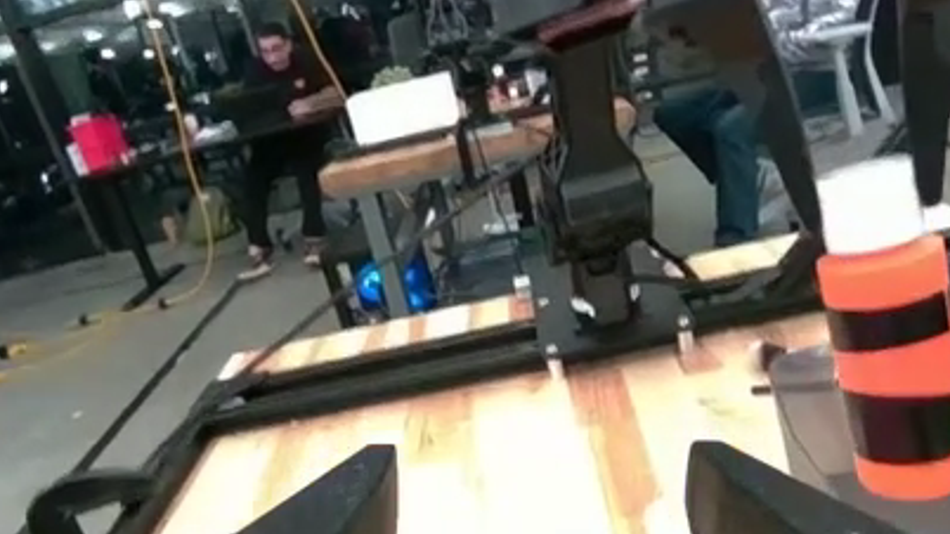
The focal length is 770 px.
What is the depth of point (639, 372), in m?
0.603
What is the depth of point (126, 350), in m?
3.706
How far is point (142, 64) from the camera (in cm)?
441.7
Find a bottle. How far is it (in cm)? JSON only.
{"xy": [882, 268], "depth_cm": 21.1}
